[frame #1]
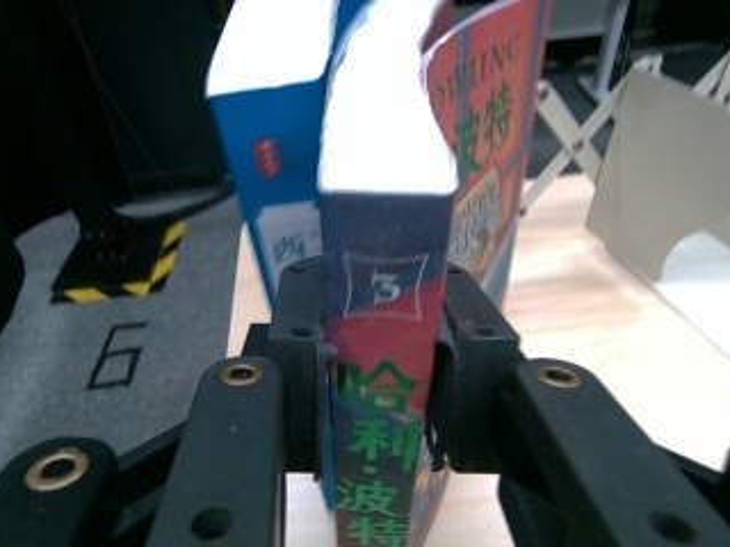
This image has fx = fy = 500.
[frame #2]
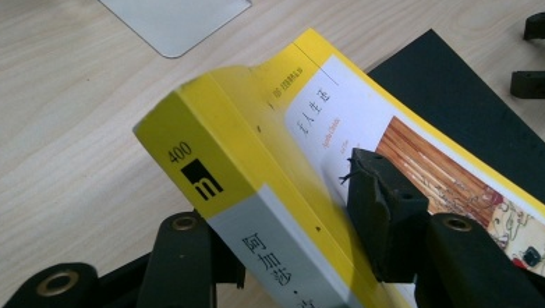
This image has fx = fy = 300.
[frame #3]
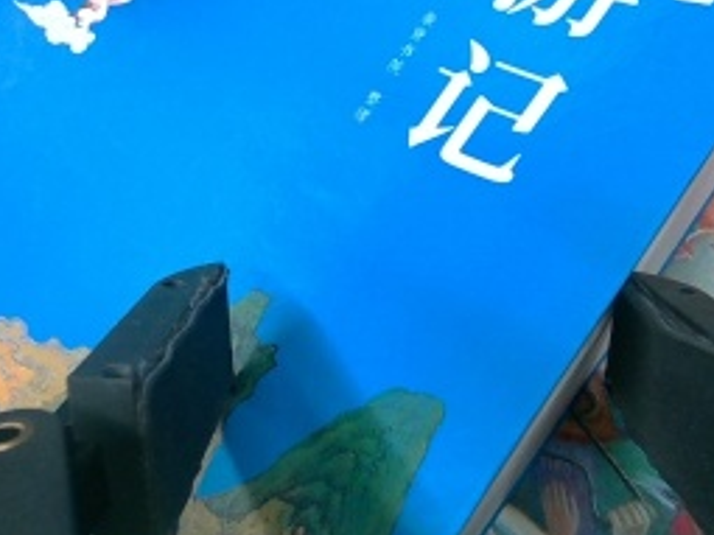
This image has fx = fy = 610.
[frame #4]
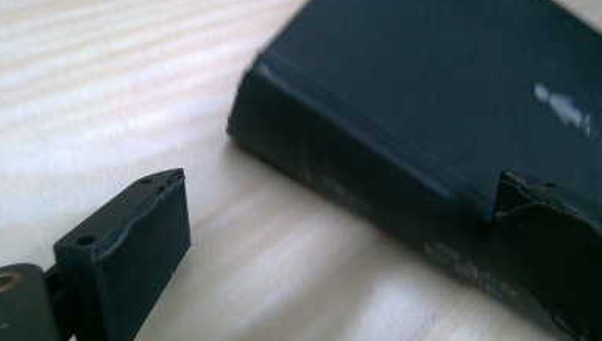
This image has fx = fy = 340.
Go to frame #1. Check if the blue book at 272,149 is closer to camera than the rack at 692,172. Yep.
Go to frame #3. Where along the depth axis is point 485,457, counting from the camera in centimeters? Around 8.2 centimeters.
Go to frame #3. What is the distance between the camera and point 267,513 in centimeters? Around 8.9 centimeters.
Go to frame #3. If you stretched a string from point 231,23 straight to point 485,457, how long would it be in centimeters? Around 11.3 centimeters.
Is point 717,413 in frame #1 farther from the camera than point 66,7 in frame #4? Yep.
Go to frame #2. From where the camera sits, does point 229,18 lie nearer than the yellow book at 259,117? Nope.
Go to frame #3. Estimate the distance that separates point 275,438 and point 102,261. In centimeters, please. Around 5.8 centimeters.
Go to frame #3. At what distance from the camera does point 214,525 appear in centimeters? Around 9.1 centimeters.
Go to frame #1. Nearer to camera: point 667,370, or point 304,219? Point 304,219.
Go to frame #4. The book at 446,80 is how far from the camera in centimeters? Around 10.5 centimeters.
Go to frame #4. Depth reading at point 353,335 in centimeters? Around 10.9 centimeters.
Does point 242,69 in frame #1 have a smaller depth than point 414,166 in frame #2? Yep.
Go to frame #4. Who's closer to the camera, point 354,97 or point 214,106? Point 354,97.
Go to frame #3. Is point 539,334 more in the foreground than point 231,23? Yep.
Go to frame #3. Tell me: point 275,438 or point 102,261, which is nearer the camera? Point 275,438.
